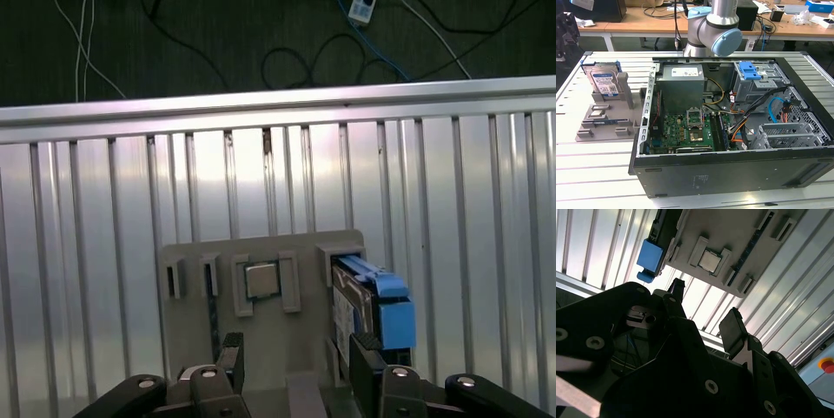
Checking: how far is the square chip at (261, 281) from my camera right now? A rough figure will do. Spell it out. three hundred thirty-nine millimetres
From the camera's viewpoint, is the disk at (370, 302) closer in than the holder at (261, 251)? yes
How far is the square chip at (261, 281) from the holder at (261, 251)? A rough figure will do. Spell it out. twenty-nine millimetres
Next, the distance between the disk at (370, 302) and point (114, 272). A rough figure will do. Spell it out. two hundred sixty-eight millimetres
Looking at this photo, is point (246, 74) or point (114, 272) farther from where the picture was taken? point (246, 74)
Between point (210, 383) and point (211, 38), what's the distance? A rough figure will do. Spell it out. one thousand two hundred eighty millimetres
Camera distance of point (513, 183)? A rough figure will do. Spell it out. three hundred sixty-four millimetres
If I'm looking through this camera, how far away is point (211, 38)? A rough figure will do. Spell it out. one thousand one hundred eighty-six millimetres
